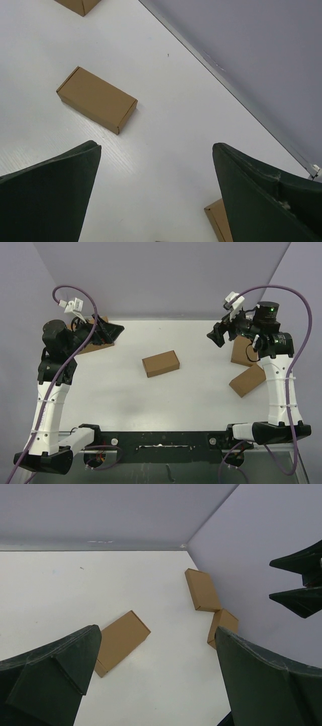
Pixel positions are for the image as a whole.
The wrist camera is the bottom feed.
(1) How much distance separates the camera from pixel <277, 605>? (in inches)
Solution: Around 30.7in.
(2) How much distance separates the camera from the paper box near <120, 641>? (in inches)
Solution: Around 20.9in.
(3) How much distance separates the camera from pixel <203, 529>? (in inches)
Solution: Around 38.5in.
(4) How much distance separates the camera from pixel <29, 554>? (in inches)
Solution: Around 22.5in.
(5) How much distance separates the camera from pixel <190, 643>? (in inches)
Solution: Around 28.6in.
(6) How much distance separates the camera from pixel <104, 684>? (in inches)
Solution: Around 19.9in.
